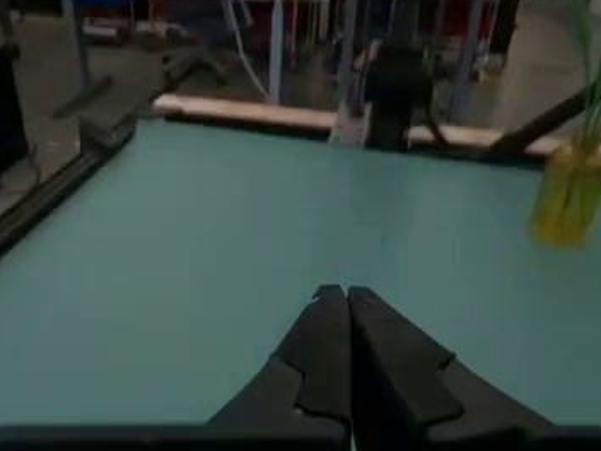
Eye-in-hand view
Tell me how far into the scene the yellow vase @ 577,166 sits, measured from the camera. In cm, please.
About 59.7 cm.
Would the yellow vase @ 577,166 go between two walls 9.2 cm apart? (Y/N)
Y.
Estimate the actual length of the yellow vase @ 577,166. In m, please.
About 0.125 m.
